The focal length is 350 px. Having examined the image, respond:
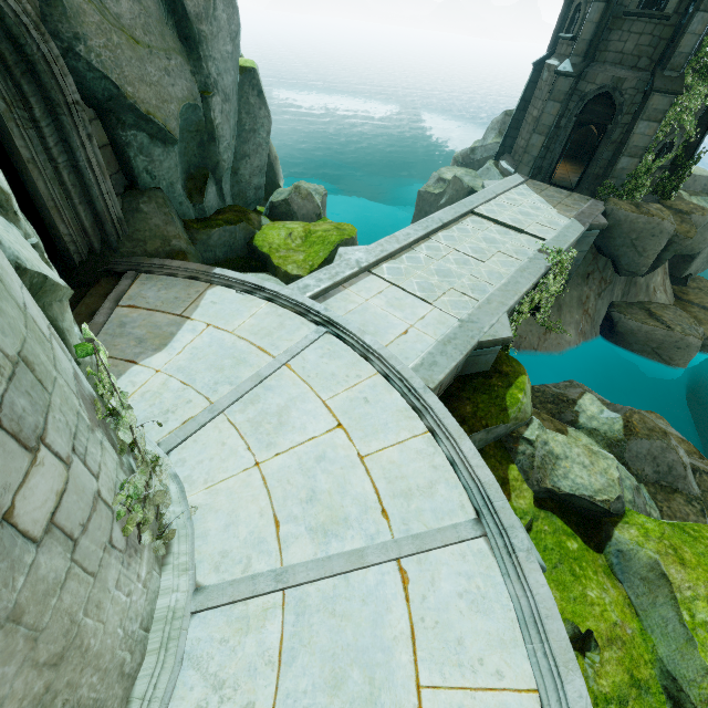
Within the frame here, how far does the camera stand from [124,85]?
6684 mm

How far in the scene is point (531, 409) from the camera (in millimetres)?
8727

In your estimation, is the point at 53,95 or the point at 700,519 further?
the point at 700,519

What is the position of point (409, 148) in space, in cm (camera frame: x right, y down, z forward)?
(1068, -3924, 6769)

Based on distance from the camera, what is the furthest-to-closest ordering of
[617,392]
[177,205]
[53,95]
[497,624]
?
1. [617,392]
2. [177,205]
3. [53,95]
4. [497,624]

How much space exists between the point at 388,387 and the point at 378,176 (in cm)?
4272

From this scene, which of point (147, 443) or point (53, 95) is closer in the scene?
point (147, 443)

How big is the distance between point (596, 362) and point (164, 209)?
18336 millimetres

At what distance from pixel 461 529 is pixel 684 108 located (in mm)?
17837

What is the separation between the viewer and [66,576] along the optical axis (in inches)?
92.0

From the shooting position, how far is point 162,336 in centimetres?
686

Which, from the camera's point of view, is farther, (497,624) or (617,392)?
(617,392)

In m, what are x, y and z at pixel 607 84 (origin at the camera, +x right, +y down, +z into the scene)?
(9.75, -10.34, 13.59)

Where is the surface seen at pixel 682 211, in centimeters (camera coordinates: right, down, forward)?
(1430, -620, 1544)

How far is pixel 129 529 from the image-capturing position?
10.4 ft

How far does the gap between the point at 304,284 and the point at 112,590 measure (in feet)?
21.5

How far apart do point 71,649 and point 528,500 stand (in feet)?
25.0

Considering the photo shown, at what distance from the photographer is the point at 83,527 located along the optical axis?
2.53 m

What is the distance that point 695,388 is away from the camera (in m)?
21.5

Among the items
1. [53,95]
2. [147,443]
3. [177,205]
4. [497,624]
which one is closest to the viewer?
[497,624]

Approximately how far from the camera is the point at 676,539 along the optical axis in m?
7.08

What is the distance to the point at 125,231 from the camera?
8180 mm

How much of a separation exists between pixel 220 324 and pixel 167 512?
12.8 ft
